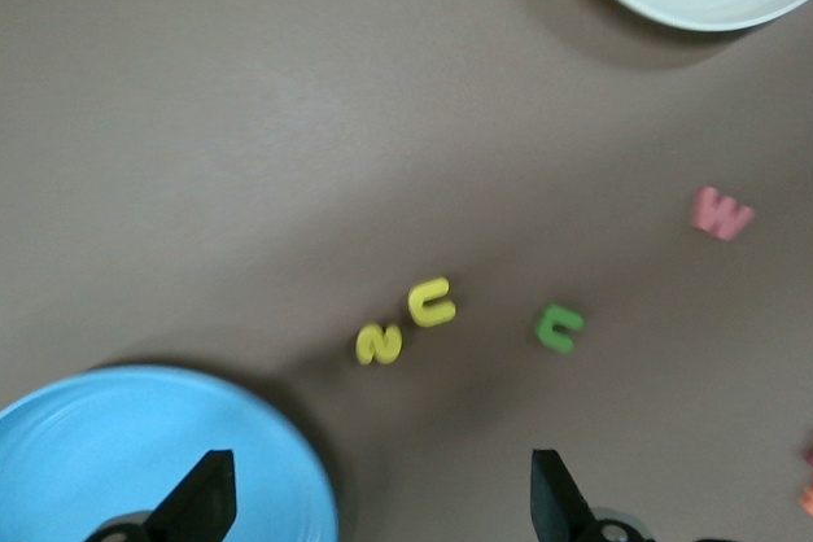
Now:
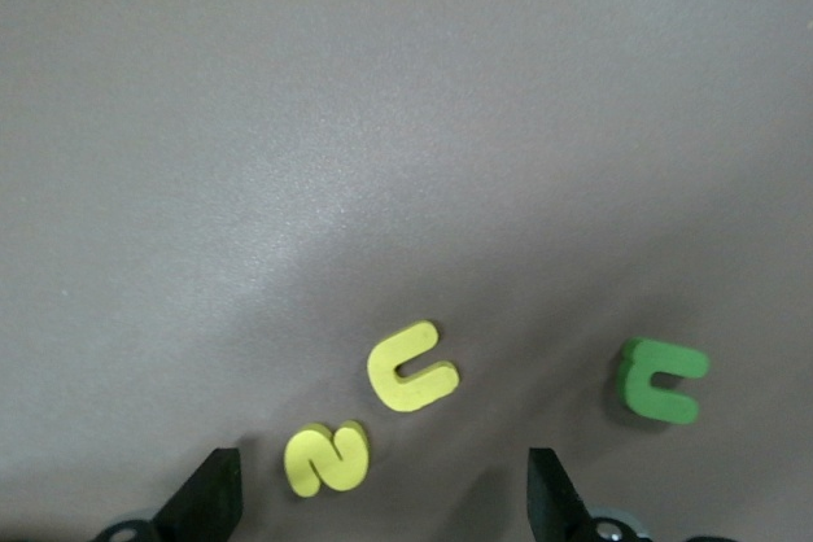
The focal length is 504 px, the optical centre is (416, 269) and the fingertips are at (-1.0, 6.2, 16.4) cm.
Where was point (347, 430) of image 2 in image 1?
[391, 330]
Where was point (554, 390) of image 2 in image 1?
[503, 324]
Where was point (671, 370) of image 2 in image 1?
[564, 323]
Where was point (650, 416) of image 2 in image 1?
[549, 347]
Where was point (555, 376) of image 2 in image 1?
[505, 317]
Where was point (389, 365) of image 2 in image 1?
[420, 300]
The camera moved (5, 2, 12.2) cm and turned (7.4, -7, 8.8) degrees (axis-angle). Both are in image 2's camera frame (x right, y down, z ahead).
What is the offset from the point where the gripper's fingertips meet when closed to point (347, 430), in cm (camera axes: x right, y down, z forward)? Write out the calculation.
Match in image 1: (391, 330)
Lens distortion: small
With the camera's turn undone = (391, 330) rotated by (-7.4, 7, -8.8) degrees = (468, 396)
Parallax in x = 468 − 347 = 121 px
Pixels from centre = 468 − 416 = 52 px
Depth = (focal length × move right − pixels from centre × move ahead) / parallax = (504 × 5 − 52 × 12.2) / 121 = (2520 − 634.4) / 121 = 1885.6 / 121 = 15.6 cm
Right of the camera = (x − centre x) × depth / focal length = (347 − 416) × 15.6 / 504 = -2.1 cm
Down from the camera = (y − centre y) × depth / focal length = (430 − 269) × 15.6 / 504 = 5.0 cm
From the fingertips = (right, down, depth) − fingertips = (-2.1, 5.0, 15.6) − (-1.0, 6.2, 16.4) = (-1.1, -1.2, -0.8) cm
Between the fingers? maybe
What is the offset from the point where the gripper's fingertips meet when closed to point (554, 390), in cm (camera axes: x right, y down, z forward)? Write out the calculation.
Match in image 1: (503, 324)
Lens distortion: small
With the camera's turn undone = (503, 324) rotated by (-7.4, 7, -8.8) degrees = (584, 374)
Parallax in x = 584 − 554 = 30 px
Pixels from centre = 584 − 416 = 168 px
Depth = (focal length × move right − pixels from centre × move ahead) / parallax = (504 × 5 − 168 × 12.2) / 30 = (2520 − 2049.6) / 30 = 470.4 / 30 = 15.7 cm
Right of the camera = (x − centre x) × depth / focal length = (554 − 416) × 15.7 / 504 = 4.3 cm
Down from the camera = (y − centre y) × depth / focal length = (390 − 269) × 15.7 / 504 = 3.8 cm
From the fingertips = (right, down, depth) − fingertips = (4.3, 3.8, 15.7) − (-1.0, 6.2, 16.4) = (5.3, -2.4, -0.7) cm
Between the fingers? no
